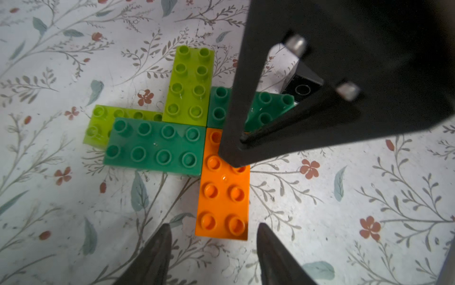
If the dark green brick seen at (152, 148) must leave the photo by the nearest side, which way does it travel, right or left?
Left
Reading the picture as a north-up map, is the lime green brick seen at (189, 83) further north than the dark green brick seen at (152, 148)?
Yes
